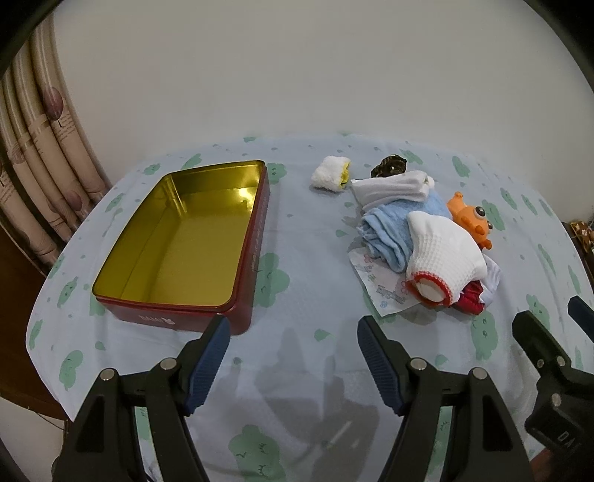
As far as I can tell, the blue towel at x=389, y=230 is 200 millimeters from the camera.
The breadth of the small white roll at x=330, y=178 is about 50 millimeters.
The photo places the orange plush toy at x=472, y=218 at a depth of 200 millimeters.
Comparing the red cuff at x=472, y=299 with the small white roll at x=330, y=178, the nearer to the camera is the red cuff.
